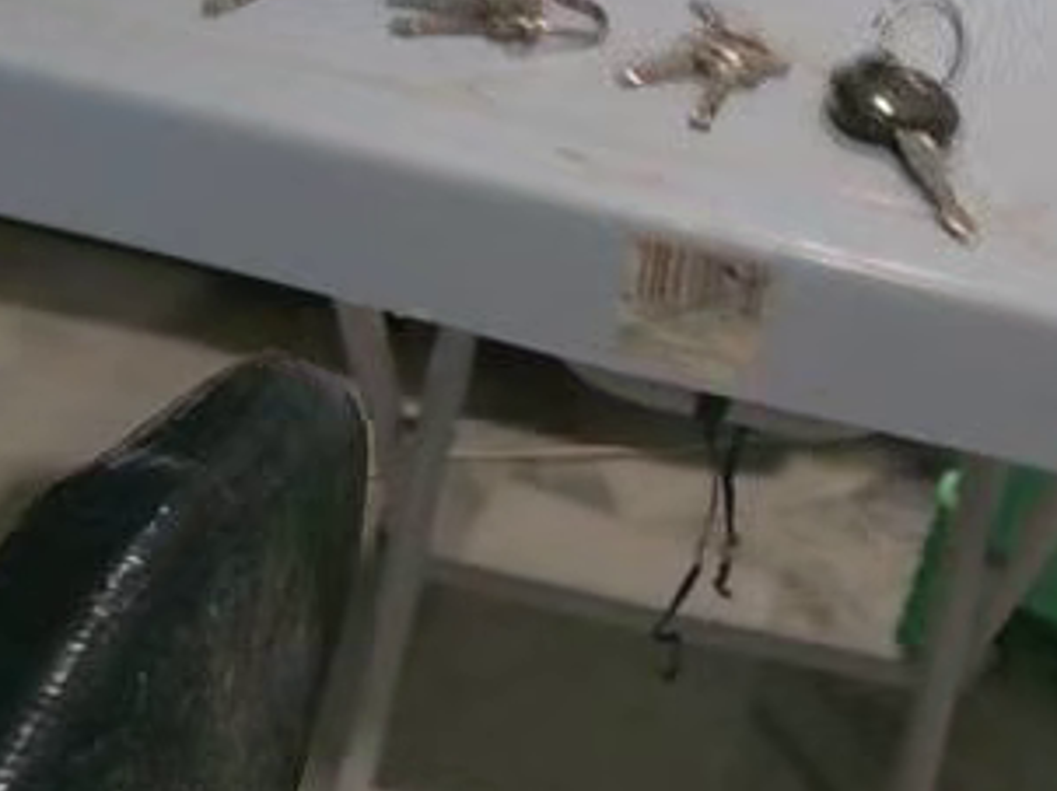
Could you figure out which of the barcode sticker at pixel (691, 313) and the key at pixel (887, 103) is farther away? the key
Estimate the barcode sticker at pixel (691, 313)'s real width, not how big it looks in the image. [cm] about 3.1 centimetres
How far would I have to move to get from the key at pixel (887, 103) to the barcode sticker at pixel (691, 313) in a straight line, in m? about 0.088 metres
